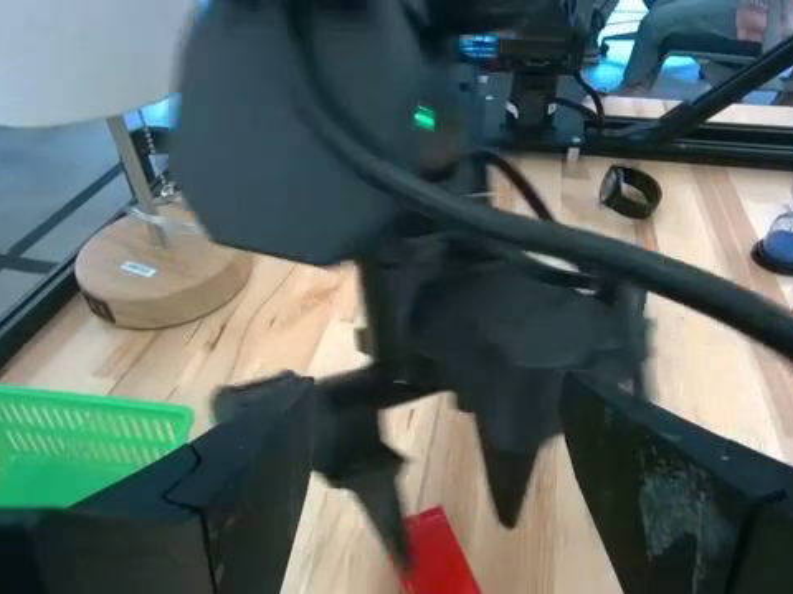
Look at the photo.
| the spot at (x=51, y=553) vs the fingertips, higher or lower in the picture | lower |
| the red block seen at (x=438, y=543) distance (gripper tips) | 19.8 centimeters |
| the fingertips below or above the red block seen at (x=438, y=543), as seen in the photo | above |
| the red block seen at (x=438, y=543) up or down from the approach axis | down |
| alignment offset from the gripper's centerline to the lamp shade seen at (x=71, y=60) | left 19.2 centimeters and up 8.2 centimeters |
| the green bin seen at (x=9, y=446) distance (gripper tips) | 34.1 centimeters |
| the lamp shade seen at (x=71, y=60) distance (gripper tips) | 30.8 centimeters |
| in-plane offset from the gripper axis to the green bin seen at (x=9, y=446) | left 25.2 centimeters and down 14.1 centimeters |
